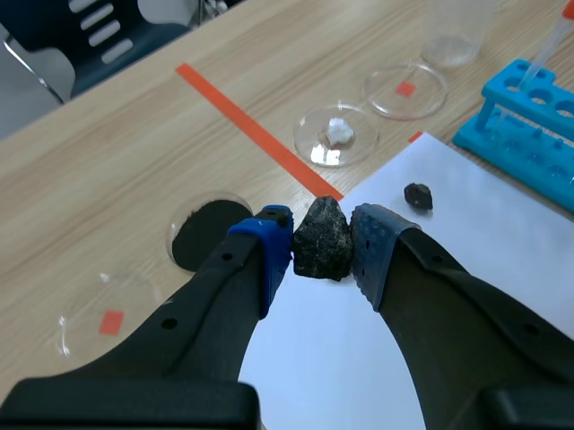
A string stretched from the dark mineral chunk seen at (323, 235) to point (296, 294) would measure 0.18 m.
The actual distance between point (252, 20) and point (507, 274) is close to 0.48 m.
The range from the camera to point (2, 92) is 0.83 m.
A straight line from point (298, 244) to point (218, 63) would be 0.42 m long.
From the look of it, point (218, 63) is 0.48 m from the camera.
The camera depth at the dark mineral chunk seen at (323, 235) is 0.13 m.
